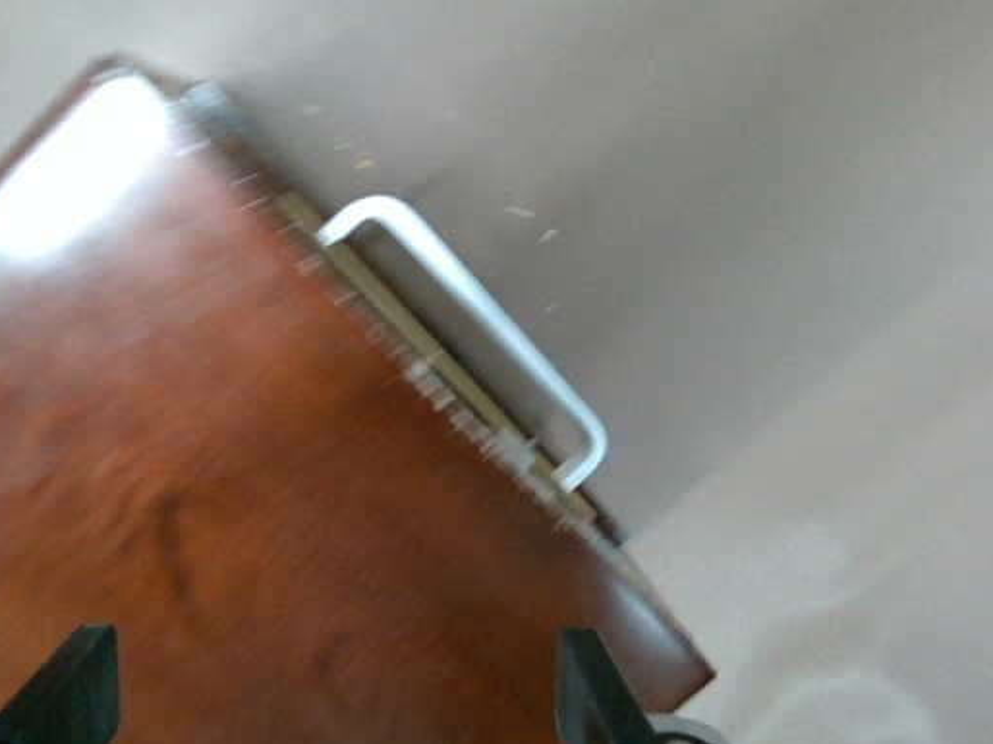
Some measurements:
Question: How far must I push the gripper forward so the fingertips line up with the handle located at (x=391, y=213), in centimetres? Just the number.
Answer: 15.2

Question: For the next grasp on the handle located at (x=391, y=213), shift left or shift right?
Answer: right

